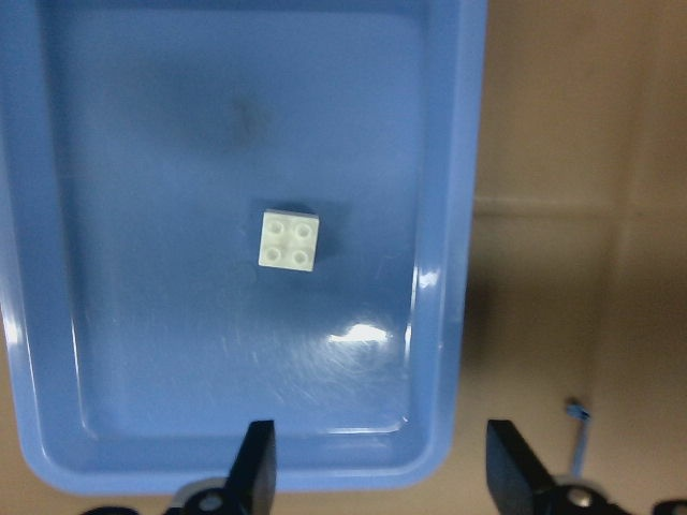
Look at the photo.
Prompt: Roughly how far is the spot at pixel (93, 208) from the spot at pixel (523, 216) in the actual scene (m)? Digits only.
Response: 0.266

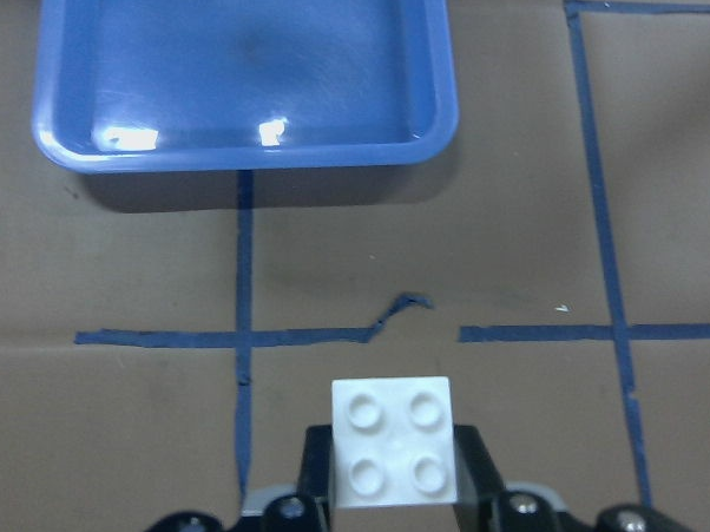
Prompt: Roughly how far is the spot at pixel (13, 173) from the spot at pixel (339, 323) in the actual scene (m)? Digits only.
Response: 0.235

